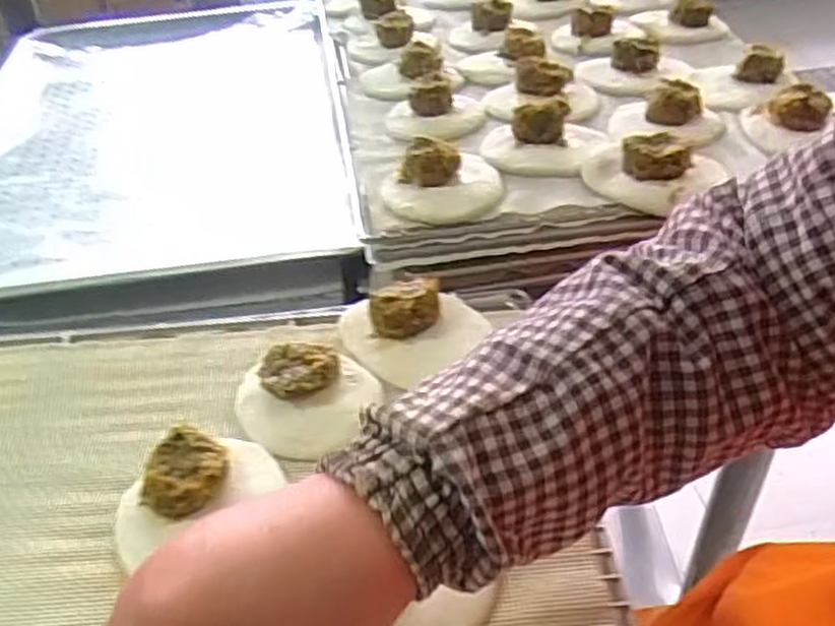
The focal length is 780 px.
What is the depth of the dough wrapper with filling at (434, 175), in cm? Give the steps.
Edges: (380, 186), (504, 186)
Physical span ≈ 9.0 cm
Span in pixels = 504 - 380 = 124 px
Depth = focal length × physical span / span in pixels = 780 × 9.0 / 124 = 56.6 cm
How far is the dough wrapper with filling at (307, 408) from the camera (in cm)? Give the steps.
Edges: (252, 367), (353, 438)
Physical span ≈ 7.0 cm
Span in pixels = √((353 - 252)² + (438 - 367)²) = 123 px
Depth = focal length × physical span / span in pixels = 780 × 7.0 / 123 = 44.4 cm
